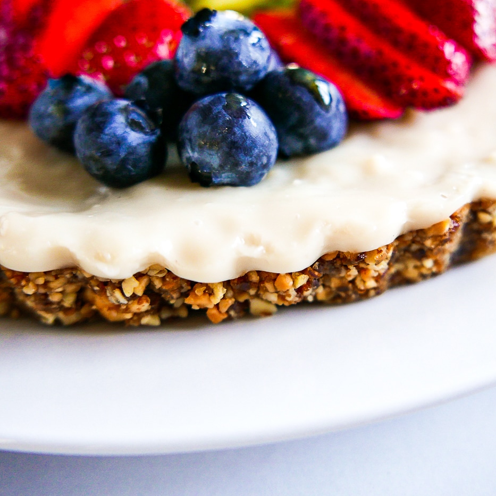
Q1. At what distance from the camera does the blueberry at [227, 141] appear? Report lengths in centimetres. Return JSON.
A1. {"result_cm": 15.3}

Q2. At what distance from the camera does the sliced strawberry at [373, 56] appear? Report lengths in centimetres. Return JSON.
A2. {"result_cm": 17.7}

Q3. At what distance from the camera does the point at [34, 183] appear? Report lengths in centimetres. Return JSON.
A3. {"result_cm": 16.4}

Q4. At what distance from the camera does the strawberry slice fan at [398, 30] appear? Report lengths in centimetres. Return JSON.
A4. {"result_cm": 18.0}

Q5. At what distance from the camera does the cluster of blueberry at [197, 110] appear? Report lengths in centimetres. Return JSON.
A5. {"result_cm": 15.5}

Q6. At what distance from the camera does the point at [84, 142] appear? Report lengths in centimetres. Return JSON.
A6. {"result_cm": 15.6}

Q7. Compute the depth of the point at [260, 234] in camera coordinates. Report lengths in centimetres. Return JSON.
A7. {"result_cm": 15.2}

